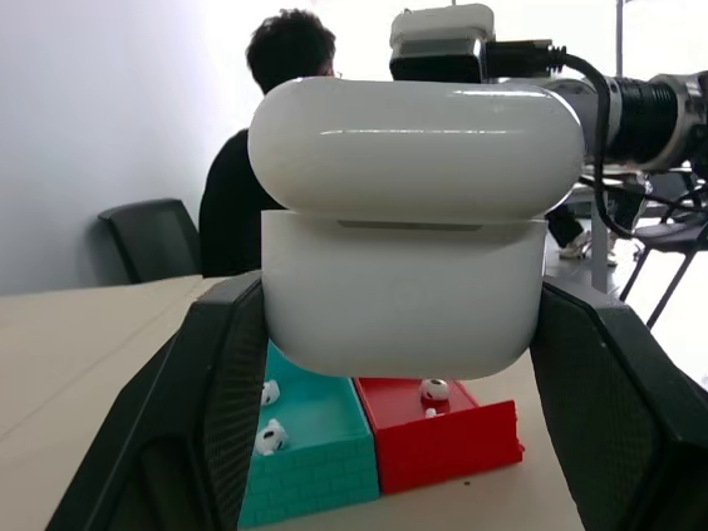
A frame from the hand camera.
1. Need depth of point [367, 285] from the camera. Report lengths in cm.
Close to 8.6 cm.
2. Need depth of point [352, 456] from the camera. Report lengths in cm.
Close to 23.7 cm.
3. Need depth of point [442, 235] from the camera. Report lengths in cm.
Close to 8.4 cm.
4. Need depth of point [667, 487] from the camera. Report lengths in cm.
Close to 6.0 cm.
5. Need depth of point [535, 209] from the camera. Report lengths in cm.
Close to 7.7 cm.
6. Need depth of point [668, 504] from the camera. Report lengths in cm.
Close to 6.1 cm.
